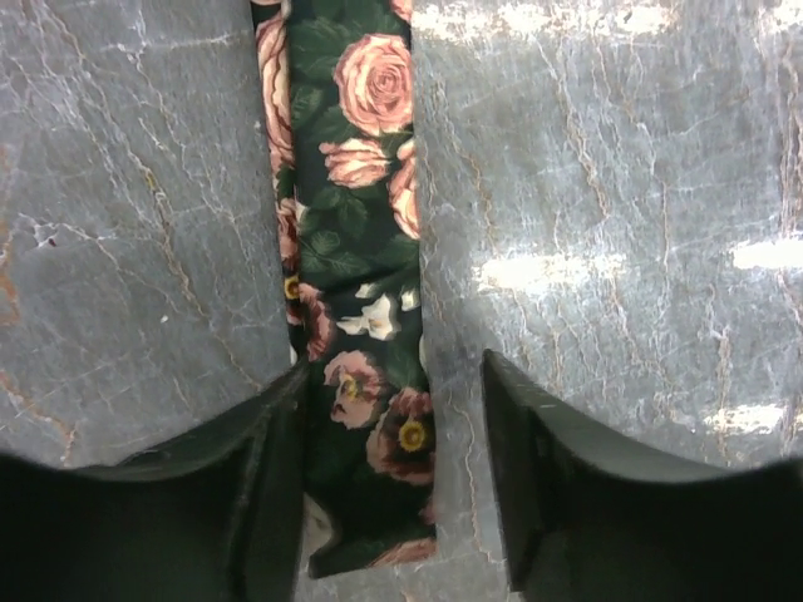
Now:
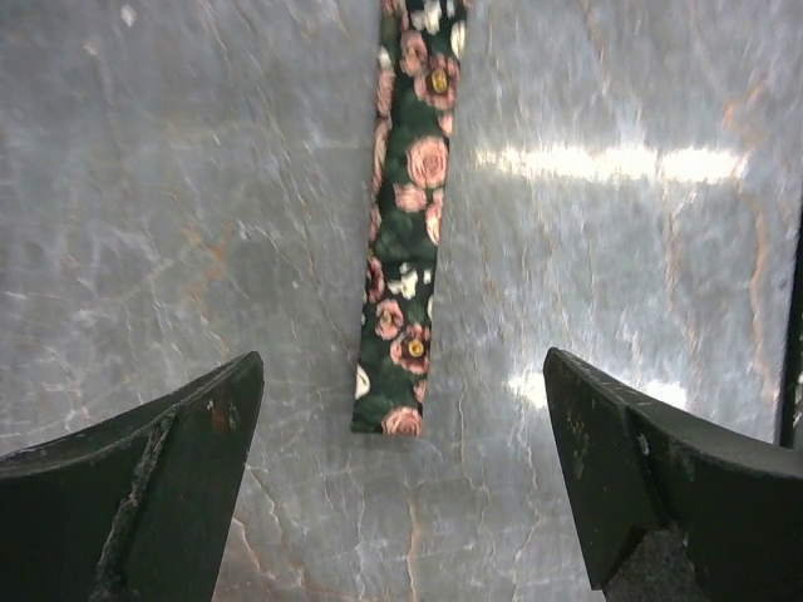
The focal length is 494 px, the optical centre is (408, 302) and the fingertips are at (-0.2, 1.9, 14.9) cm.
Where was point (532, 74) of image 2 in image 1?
out of view
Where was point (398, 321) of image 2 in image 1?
[370, 387]
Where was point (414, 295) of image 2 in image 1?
[391, 331]
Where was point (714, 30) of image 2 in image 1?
out of view
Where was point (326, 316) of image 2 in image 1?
[232, 364]
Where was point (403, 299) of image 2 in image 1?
[372, 342]
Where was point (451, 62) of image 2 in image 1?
out of view
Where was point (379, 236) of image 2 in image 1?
[307, 241]
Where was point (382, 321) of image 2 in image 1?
[339, 395]
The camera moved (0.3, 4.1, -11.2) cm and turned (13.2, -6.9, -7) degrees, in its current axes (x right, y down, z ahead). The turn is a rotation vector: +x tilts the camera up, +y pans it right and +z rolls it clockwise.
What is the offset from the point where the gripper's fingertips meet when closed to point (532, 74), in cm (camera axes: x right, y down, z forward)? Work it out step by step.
Match in image 1: out of view, so can't triangulate
Depth by eye ~ 24.7 cm
Right of the camera = (x - centre x) * depth / focal length = (532 - 408) * 24.7 / 494 = 6.2 cm
Down from the camera = (y - centre y) * depth / focal length = (74 - 302) * 24.7 / 494 = -11.4 cm
Offset = (right, down, depth) - fingertips = (6.2, -11.4, 24.7) - (-0.2, 1.9, 14.9) = (6.4, -13.3, 9.8) cm
Would closing now pinch that exact spot? no
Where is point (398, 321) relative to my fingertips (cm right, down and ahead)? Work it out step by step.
Match in image 1: (370, 387)
Lens distortion: small
Without the rotation = (370, 387) rotated by (-13.2, 6.9, 7) degrees = (411, 509)
Parallax in y = 509 - 321 = 188 px
Pixels from centre = 509 - 302 = 207 px
Depth = (focal length * move down - pixels from centre * move ahead) / parallax = (494 * 4.1 - 207 * (-11.2)) / 188 = (2025.4 - (-2318.4)) / 188 = 4343.8 / 188 = 23.1 cm
Right of the camera = (x - centre x) * depth / focal length = (398 - 408) * 23.1 / 494 = -0.5 cm
Down from the camera = (y - centre y) * depth / focal length = (321 - 302) * 23.1 / 494 = 0.9 cm
Offset = (right, down, depth) - fingertips = (-0.5, 0.9, 23.1) - (-0.2, 1.9, 14.9) = (-0.3, -1.0, 8.2) cm
Would closing now pinch that exact spot? no
